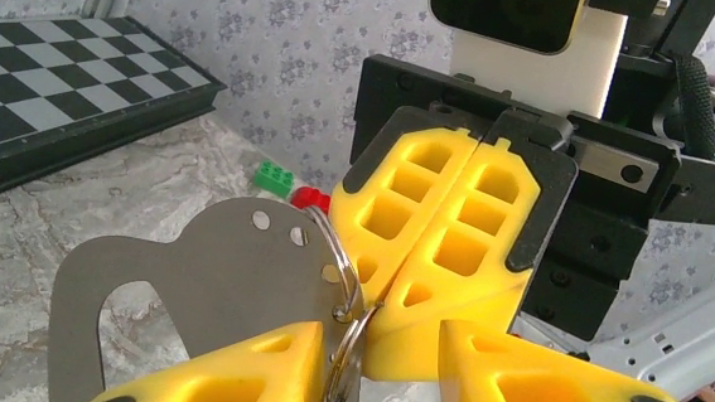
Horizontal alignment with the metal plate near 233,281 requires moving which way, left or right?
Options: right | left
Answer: left
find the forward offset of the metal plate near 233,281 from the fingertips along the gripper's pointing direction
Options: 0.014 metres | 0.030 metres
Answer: 0.014 metres
